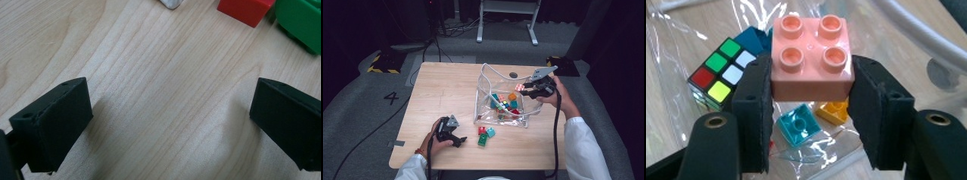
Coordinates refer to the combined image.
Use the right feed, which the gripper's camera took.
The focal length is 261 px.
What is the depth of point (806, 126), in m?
0.26
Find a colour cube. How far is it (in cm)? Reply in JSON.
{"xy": [719, 72], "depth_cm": 22.5}
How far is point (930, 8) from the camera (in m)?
0.39
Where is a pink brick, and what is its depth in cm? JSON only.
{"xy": [811, 59], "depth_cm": 9.2}
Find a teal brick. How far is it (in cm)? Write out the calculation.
Position in the image: (797, 125)
Edge pixels: (784, 134), (813, 116)
Span in pixels = √((813 − 784)² + (134 − 116)²) = 34 px
Actual span ≈ 3.4 cm
Distance from the camera = focal length × actual span ÷ span in pixels = 261 × 3.4 ÷ 34 = 26.1 cm
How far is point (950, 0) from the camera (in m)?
1.40
